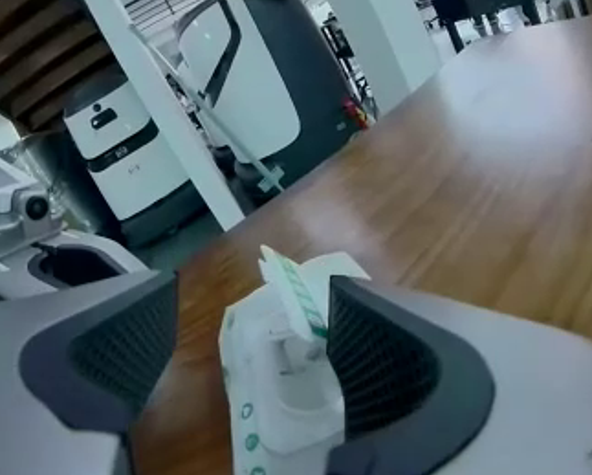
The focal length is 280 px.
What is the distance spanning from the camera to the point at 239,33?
0.992 meters

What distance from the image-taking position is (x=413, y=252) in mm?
256

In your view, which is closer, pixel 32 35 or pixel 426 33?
pixel 426 33

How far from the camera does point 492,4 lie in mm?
793

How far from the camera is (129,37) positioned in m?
0.670

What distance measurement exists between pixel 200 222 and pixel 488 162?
62.95 inches

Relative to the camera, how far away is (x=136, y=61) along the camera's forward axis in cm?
72.0

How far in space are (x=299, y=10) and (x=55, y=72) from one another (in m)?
2.227

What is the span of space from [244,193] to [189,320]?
1336mm

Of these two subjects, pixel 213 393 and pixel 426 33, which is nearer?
pixel 213 393

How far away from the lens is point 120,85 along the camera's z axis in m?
1.252

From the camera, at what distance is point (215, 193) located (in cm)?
105.8

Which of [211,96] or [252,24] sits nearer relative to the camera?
[252,24]

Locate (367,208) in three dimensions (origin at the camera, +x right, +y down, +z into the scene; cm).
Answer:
(8.6, -3.3, 33.6)

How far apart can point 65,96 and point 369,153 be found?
288.3 centimetres

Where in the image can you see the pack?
(279, 428)

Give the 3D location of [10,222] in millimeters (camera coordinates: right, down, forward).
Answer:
(-186, 7, 131)

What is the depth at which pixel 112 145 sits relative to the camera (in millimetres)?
1351
